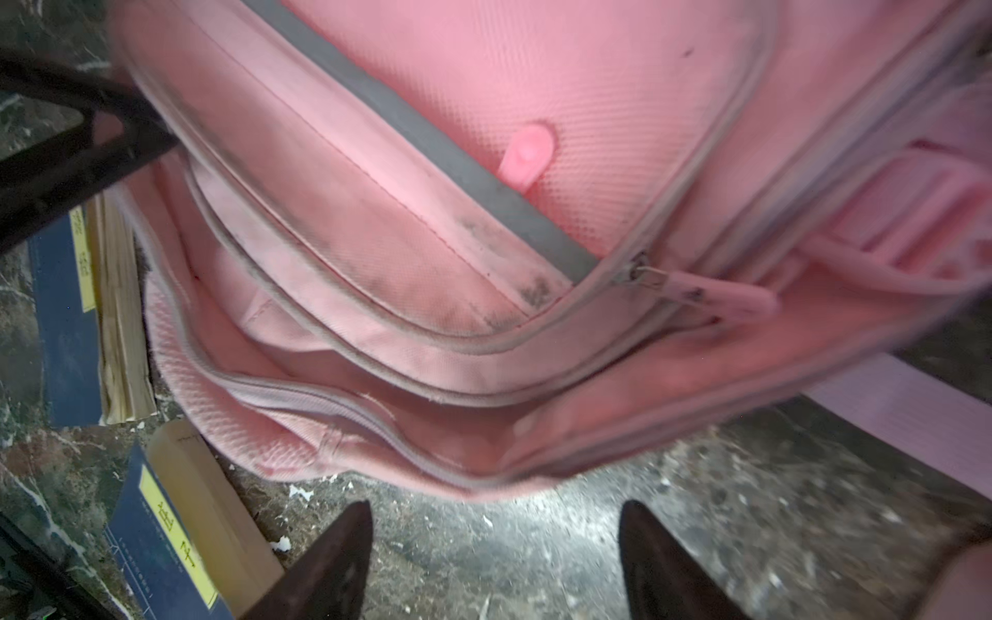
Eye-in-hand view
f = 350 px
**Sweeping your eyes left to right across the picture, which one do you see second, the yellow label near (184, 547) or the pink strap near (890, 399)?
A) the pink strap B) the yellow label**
A

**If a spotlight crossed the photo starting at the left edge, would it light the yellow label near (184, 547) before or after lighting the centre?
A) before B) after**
A

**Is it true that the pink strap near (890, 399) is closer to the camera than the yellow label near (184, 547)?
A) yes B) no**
A

